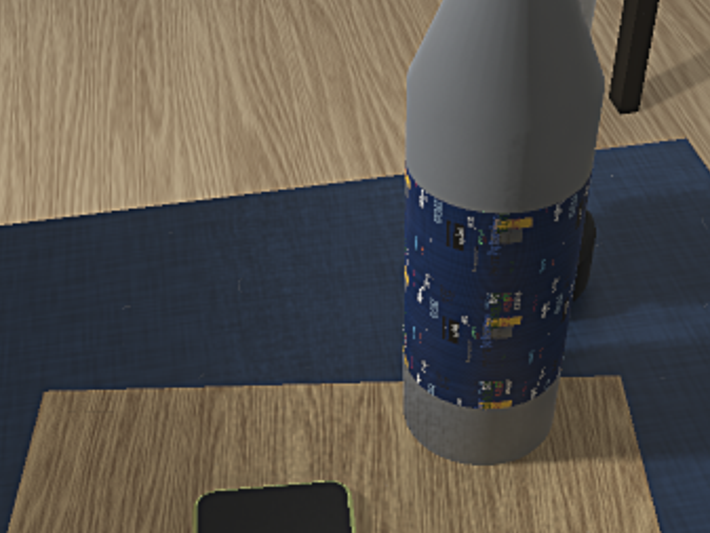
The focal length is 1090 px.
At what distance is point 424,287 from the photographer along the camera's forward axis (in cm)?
47.0

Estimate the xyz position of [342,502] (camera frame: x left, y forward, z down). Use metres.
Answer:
(0.006, 0.496, 0.109)

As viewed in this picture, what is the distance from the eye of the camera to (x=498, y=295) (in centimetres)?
45.4

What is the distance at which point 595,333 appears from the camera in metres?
0.593

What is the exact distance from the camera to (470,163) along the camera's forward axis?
41.7 cm

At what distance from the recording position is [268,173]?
1.809m

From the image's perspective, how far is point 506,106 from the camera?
0.402 metres

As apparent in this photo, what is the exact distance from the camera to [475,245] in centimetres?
43.9

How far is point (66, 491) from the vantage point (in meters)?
0.515

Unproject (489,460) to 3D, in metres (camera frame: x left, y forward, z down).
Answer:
(-0.065, 0.520, 0.093)

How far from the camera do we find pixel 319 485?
0.504m
